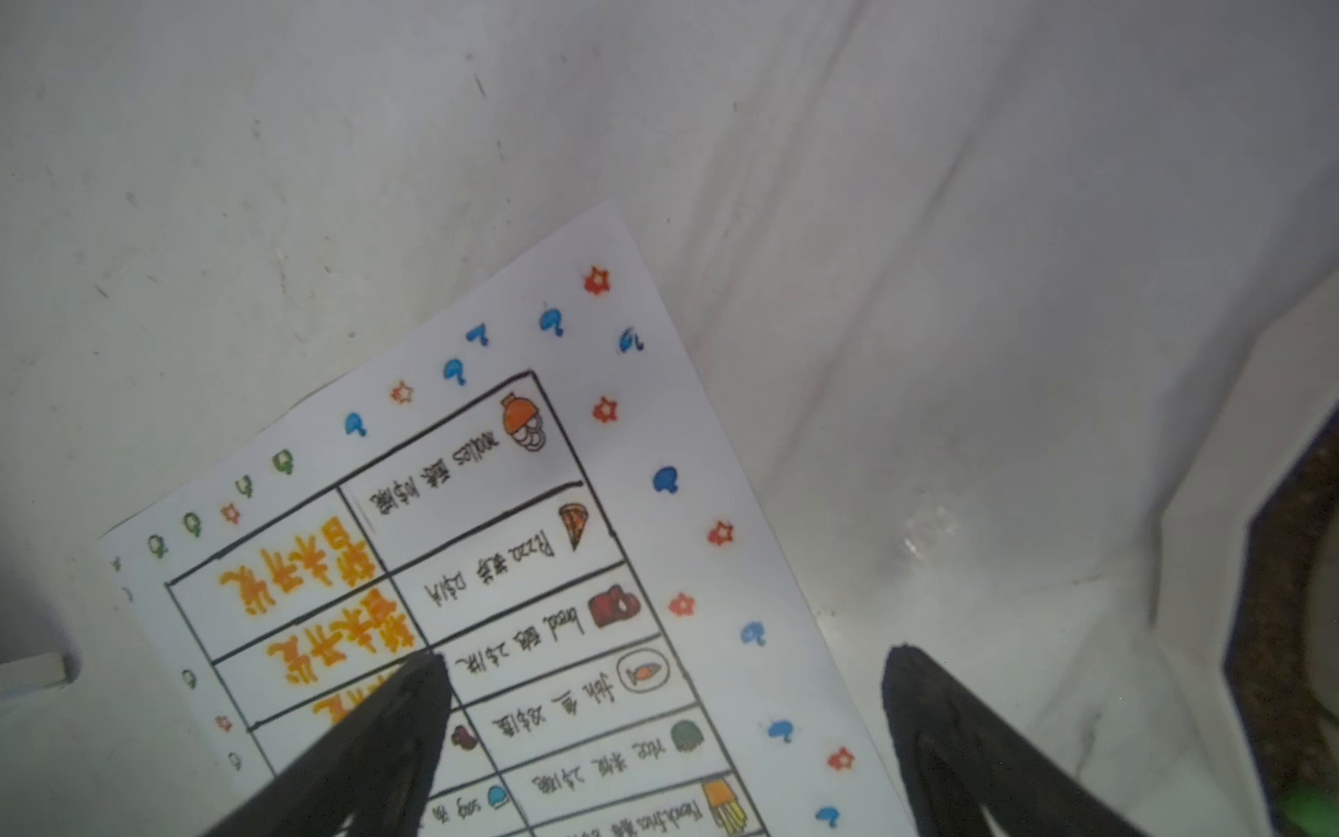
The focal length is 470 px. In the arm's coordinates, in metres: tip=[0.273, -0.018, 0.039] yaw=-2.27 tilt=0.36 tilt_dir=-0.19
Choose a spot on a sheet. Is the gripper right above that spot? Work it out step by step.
Sheet: at (499, 503)
Going straight down, the gripper lands at: (687, 589)
Gap right in the image ≈ -0.054 m
Gap up in the image ≈ 0.020 m
Image right, in the arm's axes = (cos(yaw), sin(yaw)) = (cos(-2.27), sin(-2.27)) = (-0.644, -0.765)
Image up, in the arm's axes = (-sin(yaw), cos(yaw)) = (0.765, -0.644)
Move = gap right × image right + gap up × image up = -0.054 × (-0.644, -0.765) + 0.020 × (0.765, -0.644) = (0.050, 0.028) m
Goal = tip + move = (0.273, -0.018) + (0.050, 0.028) = (0.323, 0.010) m
Length of the move = √(0.050² + 0.028²) = 0.057 m
Lined up (within 0.02 m)? 0.057 ≥ 0.02, so no
